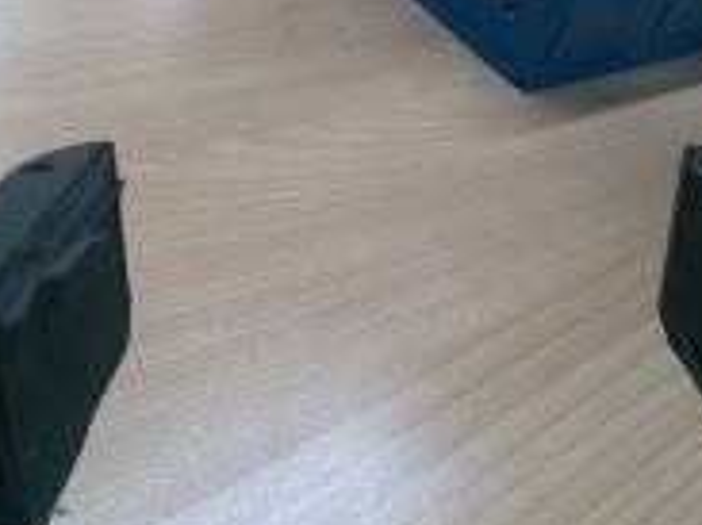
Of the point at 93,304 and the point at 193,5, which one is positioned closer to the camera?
the point at 93,304

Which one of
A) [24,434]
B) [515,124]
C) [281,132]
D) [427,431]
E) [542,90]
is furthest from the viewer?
[542,90]

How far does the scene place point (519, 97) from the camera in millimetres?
360

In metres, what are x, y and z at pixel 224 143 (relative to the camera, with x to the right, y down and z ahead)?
(-0.042, -0.040, 0.275)

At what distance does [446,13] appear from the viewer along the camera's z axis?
381mm

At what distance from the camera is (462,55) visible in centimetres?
36.9

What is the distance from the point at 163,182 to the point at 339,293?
0.211ft

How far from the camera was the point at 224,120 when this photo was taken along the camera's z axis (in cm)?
28.4

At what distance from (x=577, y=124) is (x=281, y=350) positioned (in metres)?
0.196

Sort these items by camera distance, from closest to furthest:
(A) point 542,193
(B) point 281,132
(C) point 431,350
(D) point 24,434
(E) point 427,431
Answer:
(D) point 24,434 < (E) point 427,431 < (C) point 431,350 < (B) point 281,132 < (A) point 542,193

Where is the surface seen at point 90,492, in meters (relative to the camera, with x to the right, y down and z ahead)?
(-0.056, 0.049, 0.182)

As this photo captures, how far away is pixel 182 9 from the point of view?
1.064ft

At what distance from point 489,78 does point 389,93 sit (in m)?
0.059

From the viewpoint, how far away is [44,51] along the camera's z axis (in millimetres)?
278

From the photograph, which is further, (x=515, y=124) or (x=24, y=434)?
(x=515, y=124)

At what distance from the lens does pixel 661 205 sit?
0.335 meters

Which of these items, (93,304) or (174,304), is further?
(174,304)

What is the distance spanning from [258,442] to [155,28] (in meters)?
0.176

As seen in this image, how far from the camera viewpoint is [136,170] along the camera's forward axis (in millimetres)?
254

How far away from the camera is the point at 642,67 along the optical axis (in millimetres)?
421

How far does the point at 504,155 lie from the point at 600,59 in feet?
0.325

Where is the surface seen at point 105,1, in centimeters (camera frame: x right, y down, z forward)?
(-9.4, -10.0, 31.1)

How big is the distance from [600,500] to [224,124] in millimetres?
165
